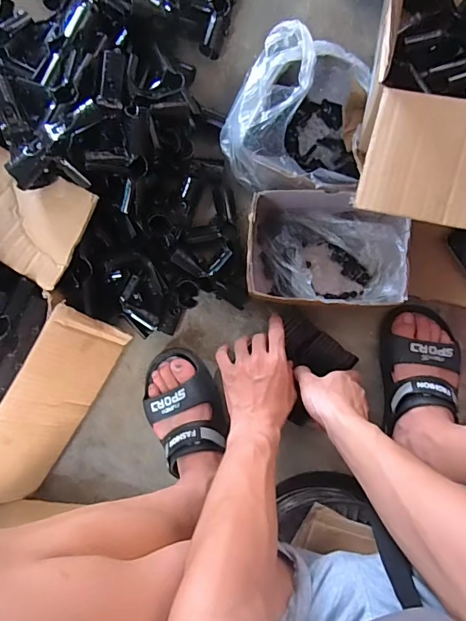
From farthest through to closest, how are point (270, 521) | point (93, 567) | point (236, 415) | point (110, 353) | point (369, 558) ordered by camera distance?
point (110, 353), point (236, 415), point (369, 558), point (270, 521), point (93, 567)

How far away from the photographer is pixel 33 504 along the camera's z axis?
2.093ft

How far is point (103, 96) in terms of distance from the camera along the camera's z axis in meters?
0.528

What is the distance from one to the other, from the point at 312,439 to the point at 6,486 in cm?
43.6

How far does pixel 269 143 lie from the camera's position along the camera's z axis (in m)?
0.572

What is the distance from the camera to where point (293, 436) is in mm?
661

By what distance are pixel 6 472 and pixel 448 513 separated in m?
0.525

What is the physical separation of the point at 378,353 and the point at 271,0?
0.582 m

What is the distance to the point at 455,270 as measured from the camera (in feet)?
2.200

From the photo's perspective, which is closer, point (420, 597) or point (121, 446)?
point (420, 597)

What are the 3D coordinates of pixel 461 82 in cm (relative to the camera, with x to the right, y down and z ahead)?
(26.4, -26.5, 51.6)

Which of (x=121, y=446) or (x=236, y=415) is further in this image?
(x=121, y=446)

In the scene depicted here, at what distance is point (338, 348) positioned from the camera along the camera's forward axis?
25.77 inches

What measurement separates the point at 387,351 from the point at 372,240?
163 mm

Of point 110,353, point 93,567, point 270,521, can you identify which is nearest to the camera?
point 93,567

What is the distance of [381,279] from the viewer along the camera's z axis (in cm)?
62.4

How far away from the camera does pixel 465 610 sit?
33.1cm

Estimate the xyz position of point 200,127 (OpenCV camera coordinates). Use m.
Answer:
(-0.051, -0.284, 0.666)

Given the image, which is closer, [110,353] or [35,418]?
[35,418]

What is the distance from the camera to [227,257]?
0.604 meters

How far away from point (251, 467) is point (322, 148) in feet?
1.606

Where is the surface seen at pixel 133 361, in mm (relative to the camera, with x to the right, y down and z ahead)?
(-157, 80, 674)

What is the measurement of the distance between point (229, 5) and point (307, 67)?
21.7 centimetres
